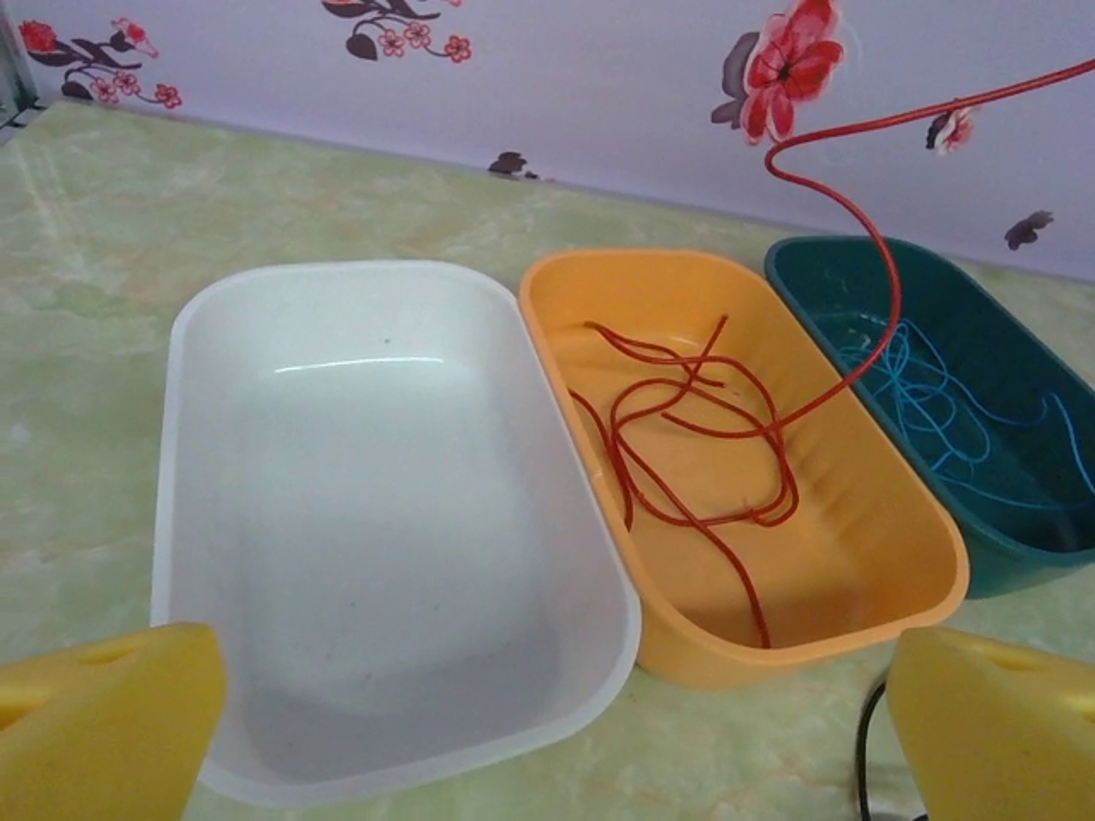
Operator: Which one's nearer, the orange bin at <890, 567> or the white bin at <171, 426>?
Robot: The white bin.
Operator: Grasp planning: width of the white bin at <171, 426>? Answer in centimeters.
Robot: Around 16.3 cm.
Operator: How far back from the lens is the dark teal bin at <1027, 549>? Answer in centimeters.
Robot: Around 29.4 cm.
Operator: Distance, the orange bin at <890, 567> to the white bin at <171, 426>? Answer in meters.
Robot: Around 0.326 m.
